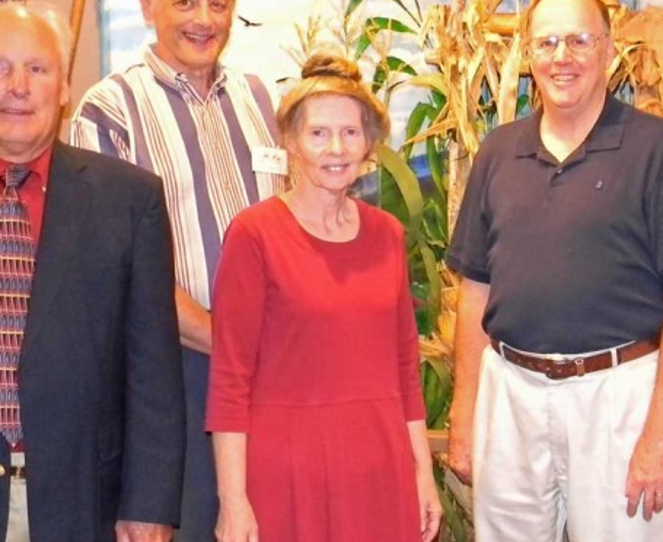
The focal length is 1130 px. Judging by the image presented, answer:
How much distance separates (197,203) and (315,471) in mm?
735

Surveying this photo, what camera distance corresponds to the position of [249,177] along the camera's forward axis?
2499 mm

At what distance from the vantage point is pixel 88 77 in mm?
3273

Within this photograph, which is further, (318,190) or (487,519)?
(487,519)

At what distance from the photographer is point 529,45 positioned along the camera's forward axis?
2.26 m

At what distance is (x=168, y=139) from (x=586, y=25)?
91cm

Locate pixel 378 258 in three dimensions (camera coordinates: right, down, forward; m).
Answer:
(0.09, -0.02, 2.04)

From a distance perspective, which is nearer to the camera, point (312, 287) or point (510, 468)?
point (312, 287)

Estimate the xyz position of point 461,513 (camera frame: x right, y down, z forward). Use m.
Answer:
(0.38, 0.70, 3.28)

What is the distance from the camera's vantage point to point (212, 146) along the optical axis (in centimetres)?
248

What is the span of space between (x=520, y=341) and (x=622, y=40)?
1.34 meters

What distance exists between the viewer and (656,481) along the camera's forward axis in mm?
2143

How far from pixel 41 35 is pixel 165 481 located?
76 centimetres

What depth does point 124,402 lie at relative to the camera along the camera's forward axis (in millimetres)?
1955

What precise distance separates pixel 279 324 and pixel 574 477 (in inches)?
28.6

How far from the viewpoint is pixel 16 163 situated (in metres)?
1.87

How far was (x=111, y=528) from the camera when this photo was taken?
1961 millimetres

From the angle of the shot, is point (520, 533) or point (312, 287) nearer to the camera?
point (312, 287)

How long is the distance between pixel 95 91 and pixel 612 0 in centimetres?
158

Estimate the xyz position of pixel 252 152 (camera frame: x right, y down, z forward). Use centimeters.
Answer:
(-17, -26, 251)

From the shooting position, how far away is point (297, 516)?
1.96 meters
